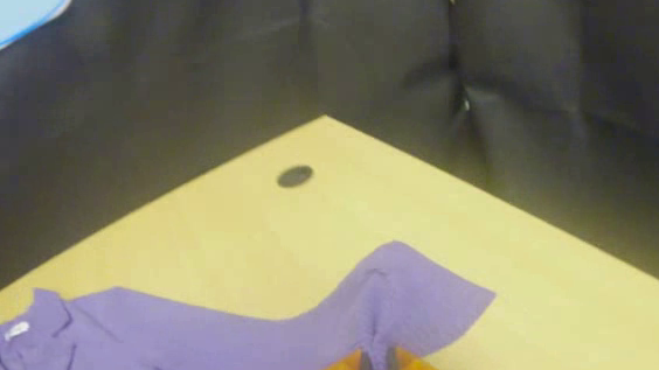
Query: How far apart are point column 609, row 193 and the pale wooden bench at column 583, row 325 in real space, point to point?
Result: Around 16.5 inches.
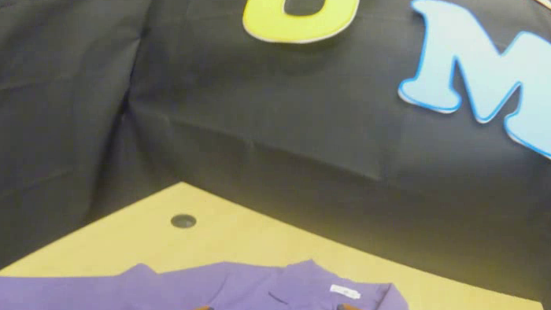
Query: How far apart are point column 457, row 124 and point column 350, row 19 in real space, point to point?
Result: Around 11.8 inches.
